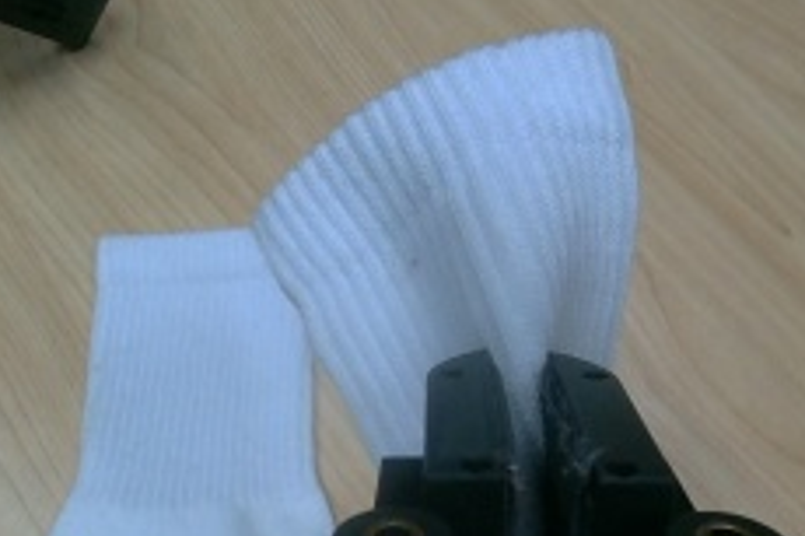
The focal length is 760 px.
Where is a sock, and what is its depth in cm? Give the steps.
Location: (190, 534)
Edges: (86, 439), (316, 485)
Size in the image = √((316 − 86)² + (485 − 439)²) = 235 px
True size ≈ 7.2 cm
Distance from the camera = focal length × true size ÷ size in the image = 760 × 7.2 ÷ 235 = 23.3 cm
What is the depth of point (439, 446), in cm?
8.2
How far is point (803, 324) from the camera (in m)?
0.27
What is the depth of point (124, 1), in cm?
31.6
